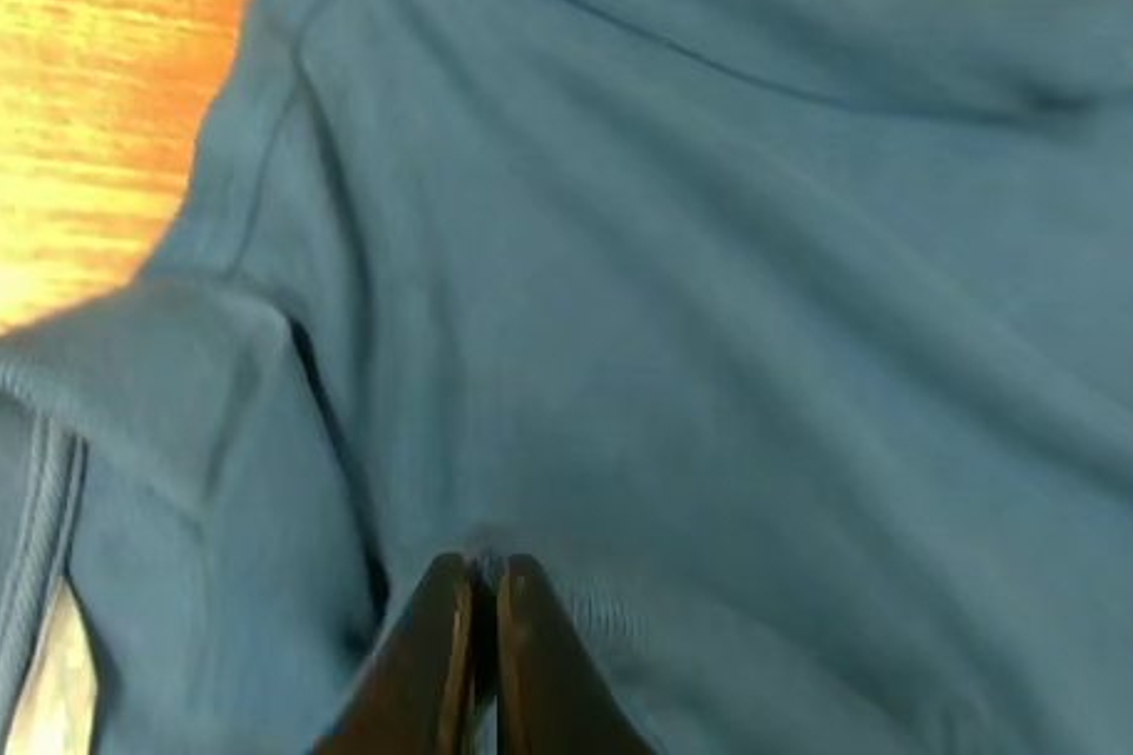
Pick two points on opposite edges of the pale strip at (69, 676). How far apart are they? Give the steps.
Physical span: about 1.2 cm
Opposite edges: (31, 668), (94, 681)
Span in pixels = sqrt((94 - 31)^2 + (681 - 668)^2) = 64 px
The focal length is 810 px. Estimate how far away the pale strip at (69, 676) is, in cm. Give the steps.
Distance = focal length * physical span / span in pixels = 810 * 1.2 / 64 = 15.2 cm
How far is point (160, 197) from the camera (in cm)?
18.7
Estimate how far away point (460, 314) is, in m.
0.20
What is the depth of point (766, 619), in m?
0.21
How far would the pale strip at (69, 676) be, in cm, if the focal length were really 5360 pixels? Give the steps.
Distance = focal length * physical span / span in pixels = 5360 * 1.2 / 64 = 100.5 cm
